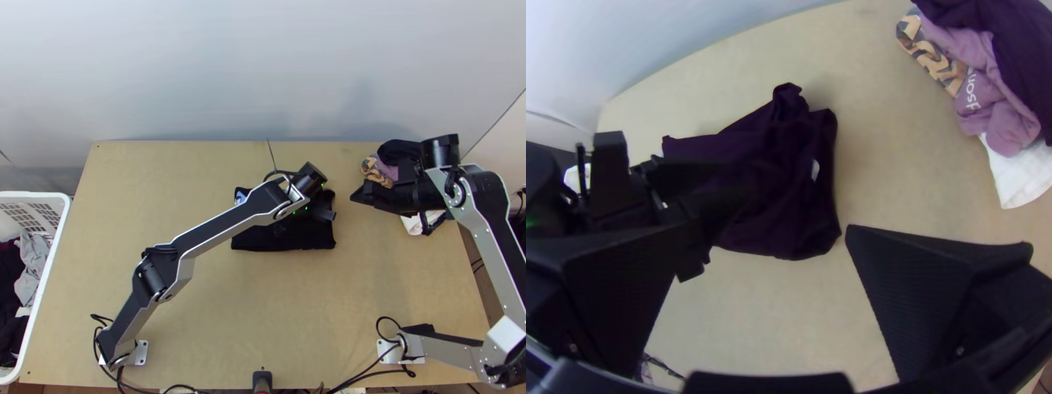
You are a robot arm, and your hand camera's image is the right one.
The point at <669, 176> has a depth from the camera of 24.4 centimetres.
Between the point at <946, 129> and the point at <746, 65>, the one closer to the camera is the point at <946, 129>.
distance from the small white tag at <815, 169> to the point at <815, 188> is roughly 2.5 centimetres
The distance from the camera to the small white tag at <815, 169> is 32.7 centimetres.
